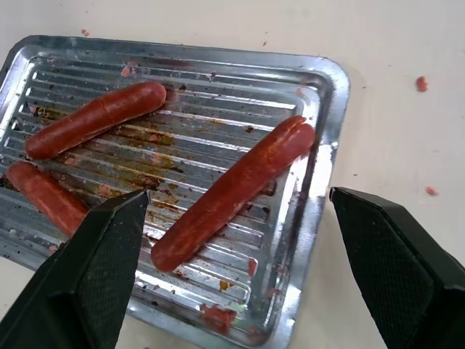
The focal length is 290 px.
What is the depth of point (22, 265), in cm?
16.9
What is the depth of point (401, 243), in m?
0.064
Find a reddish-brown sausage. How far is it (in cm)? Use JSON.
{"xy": [62, 207], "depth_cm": 15.3}
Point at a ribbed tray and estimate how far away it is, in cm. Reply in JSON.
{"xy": [229, 96], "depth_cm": 15.6}
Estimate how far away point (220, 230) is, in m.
0.139
